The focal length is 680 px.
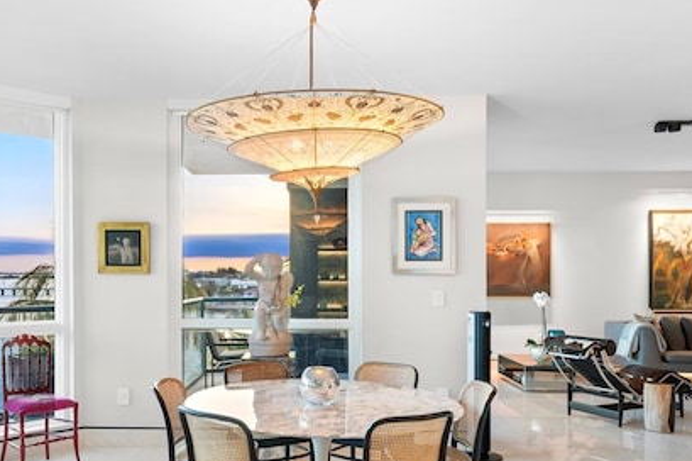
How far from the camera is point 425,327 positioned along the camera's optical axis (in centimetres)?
516

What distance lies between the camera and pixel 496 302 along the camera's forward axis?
30.4 ft

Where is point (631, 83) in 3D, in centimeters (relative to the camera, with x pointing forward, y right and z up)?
(492, 199, 102)

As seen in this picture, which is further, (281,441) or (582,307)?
(582,307)

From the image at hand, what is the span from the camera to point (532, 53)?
419cm

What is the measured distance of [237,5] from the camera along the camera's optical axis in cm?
336

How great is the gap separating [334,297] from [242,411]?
2.37 m

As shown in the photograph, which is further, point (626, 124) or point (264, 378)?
point (626, 124)

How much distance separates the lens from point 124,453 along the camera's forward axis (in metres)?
4.81

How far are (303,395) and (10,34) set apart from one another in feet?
8.46

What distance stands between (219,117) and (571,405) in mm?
4831

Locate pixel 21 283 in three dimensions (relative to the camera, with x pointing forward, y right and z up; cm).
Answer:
(489, -242, -40)

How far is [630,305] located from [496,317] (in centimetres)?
175

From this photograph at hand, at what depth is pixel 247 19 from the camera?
354 centimetres

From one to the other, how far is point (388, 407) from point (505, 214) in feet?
21.7

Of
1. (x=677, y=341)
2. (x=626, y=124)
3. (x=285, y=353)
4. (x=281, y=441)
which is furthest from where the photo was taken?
(x=677, y=341)

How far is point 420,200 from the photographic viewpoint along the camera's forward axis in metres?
5.21

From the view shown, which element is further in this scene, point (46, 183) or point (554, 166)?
point (554, 166)

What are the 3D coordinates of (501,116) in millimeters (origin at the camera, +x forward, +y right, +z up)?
(5911, 1318, 966)

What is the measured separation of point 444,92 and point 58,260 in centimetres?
317

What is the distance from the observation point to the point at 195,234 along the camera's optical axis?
5311 millimetres

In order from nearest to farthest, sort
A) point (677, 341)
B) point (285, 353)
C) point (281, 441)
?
point (281, 441), point (285, 353), point (677, 341)

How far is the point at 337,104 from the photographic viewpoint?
113 inches
